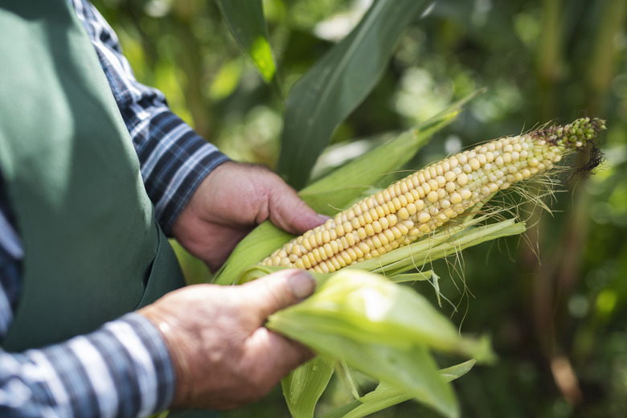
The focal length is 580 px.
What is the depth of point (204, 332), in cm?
23.3
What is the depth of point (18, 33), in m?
0.239
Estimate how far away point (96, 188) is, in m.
0.248
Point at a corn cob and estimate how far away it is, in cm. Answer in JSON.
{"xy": [430, 197], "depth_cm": 30.6}
